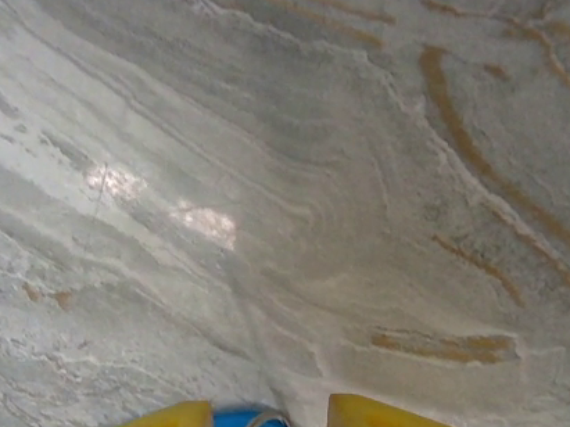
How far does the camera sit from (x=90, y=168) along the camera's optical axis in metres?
0.100

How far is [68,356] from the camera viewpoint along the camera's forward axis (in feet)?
0.391

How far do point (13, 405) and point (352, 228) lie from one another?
98mm

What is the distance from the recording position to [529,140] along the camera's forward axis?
80 millimetres

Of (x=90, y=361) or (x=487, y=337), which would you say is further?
(x=90, y=361)

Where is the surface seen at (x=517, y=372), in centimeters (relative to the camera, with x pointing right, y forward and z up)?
(4.0, 9.4, -2.7)

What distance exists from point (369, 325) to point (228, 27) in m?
0.056

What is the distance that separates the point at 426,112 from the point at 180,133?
0.134ft

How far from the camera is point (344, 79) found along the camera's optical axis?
84 millimetres

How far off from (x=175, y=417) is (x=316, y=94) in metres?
0.055

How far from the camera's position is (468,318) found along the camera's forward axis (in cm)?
9.2

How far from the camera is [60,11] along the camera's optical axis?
9.1cm

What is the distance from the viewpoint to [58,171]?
0.102 meters

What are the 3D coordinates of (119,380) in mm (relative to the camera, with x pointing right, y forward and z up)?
(-37, 118, -37)

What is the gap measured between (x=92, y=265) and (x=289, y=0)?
6.4 centimetres

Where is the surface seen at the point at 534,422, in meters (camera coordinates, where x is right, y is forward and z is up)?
(0.044, 0.096, -0.037)

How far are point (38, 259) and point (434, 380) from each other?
8.2cm

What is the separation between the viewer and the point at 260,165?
0.092m

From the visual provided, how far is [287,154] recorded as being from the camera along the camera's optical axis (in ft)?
0.296

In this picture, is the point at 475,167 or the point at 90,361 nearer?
the point at 475,167
